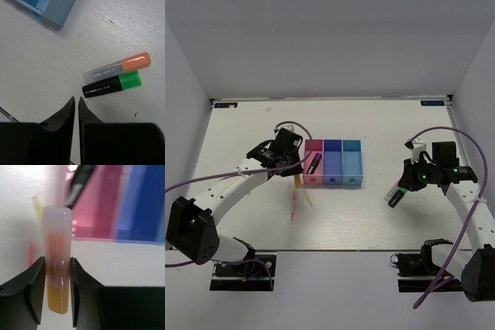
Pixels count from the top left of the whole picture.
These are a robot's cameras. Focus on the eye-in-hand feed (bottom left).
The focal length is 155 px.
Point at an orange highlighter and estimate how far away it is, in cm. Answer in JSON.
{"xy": [57, 238], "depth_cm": 12.7}
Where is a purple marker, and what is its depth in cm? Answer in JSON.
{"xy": [82, 177], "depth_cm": 23.1}
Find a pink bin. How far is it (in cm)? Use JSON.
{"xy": [98, 199], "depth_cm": 25.7}
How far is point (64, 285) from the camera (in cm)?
14.3
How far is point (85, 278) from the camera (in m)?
0.092
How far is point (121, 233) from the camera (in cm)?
26.7
